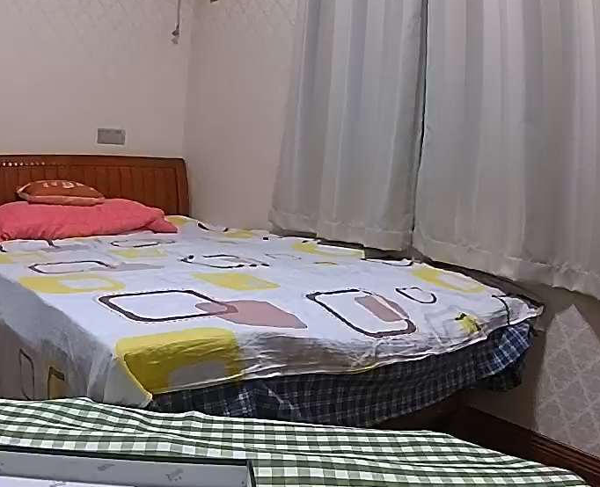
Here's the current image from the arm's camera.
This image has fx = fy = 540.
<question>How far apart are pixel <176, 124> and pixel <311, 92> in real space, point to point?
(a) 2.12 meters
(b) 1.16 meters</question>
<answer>b</answer>
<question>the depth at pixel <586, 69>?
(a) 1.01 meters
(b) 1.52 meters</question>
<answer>b</answer>
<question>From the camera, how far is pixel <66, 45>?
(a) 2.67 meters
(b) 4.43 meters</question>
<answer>a</answer>
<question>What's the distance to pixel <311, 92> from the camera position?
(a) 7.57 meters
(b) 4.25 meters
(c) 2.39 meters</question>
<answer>c</answer>
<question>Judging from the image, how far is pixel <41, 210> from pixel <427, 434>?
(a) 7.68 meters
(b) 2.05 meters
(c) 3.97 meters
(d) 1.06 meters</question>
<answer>b</answer>
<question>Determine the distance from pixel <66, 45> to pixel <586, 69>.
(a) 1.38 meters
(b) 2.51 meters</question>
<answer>b</answer>
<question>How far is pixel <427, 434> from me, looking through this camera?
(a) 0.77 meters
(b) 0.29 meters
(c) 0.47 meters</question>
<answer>a</answer>
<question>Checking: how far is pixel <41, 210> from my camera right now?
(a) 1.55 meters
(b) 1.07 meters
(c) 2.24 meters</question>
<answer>c</answer>
